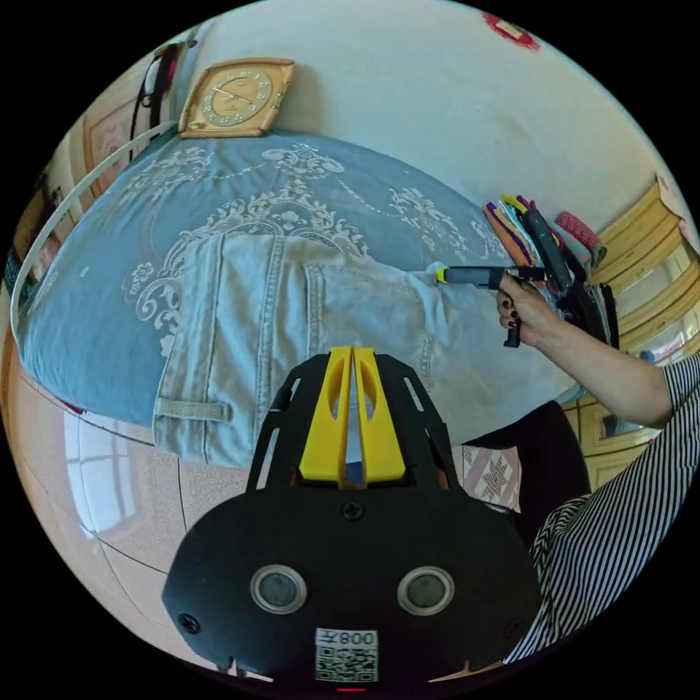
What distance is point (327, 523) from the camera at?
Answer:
Approximately 1.7 in.
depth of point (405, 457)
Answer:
Approximately 2.6 in.
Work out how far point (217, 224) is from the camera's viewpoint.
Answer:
Approximately 13.7 in.
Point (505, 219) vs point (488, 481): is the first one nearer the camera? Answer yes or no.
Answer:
Yes.
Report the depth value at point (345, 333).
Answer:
Approximately 12.3 in.
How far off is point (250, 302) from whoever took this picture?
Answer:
Approximately 10.4 in.
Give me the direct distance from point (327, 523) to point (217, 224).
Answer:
Approximately 21.7 in.
